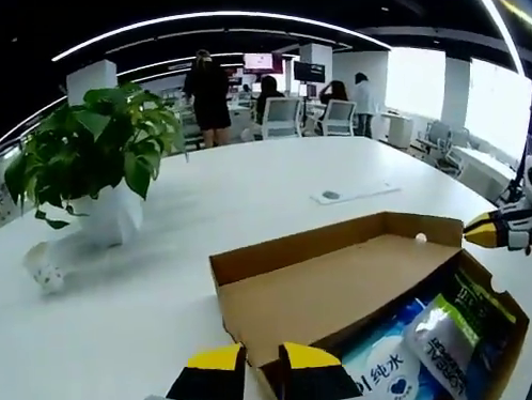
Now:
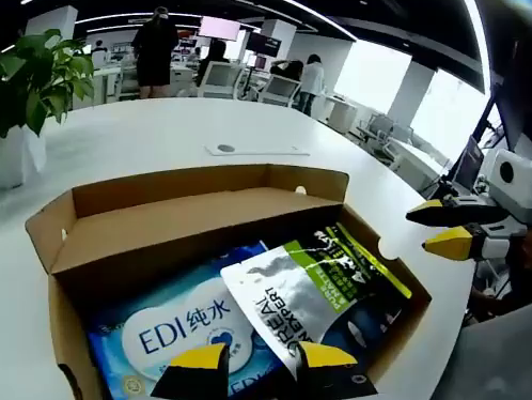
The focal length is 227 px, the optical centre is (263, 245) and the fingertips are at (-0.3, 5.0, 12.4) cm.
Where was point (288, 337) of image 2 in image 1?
[449, 373]
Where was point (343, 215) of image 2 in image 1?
[462, 259]
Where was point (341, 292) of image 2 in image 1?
[473, 330]
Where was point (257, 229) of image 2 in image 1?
[415, 289]
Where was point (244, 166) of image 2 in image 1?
[365, 218]
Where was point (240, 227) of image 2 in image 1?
[406, 292]
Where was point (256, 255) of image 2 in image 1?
[419, 312]
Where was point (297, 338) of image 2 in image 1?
[454, 372]
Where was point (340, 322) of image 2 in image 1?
[475, 354]
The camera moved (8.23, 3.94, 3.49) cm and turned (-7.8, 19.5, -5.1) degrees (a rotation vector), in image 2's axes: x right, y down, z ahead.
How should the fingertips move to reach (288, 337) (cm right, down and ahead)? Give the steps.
Match in image 1: (449, 373)
Lens distortion: too large to triangulate
Depth ≈ 14.5 cm
Right of the camera ≈ 1.7 cm
Down from the camera ≈ 6.2 cm
From the fingertips = (right, down, depth) − fingertips = (1.7, 6.2, 14.5) − (-0.3, 5.0, 12.4) = (2.0, 1.2, 2.1) cm
Between the fingers? no
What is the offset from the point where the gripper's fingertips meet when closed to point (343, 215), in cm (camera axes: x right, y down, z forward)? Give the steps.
Match in image 1: (462, 259)
Lens distortion: too large to triangulate
Depth ≈ 25.2 cm
Right of the camera ≈ 9.3 cm
Down from the camera ≈ -3.5 cm
From the fingertips = (right, down, depth) − fingertips = (9.3, -3.5, 25.2) − (-0.3, 5.0, 12.4) = (9.6, -8.5, 12.8) cm
Between the fingers? no
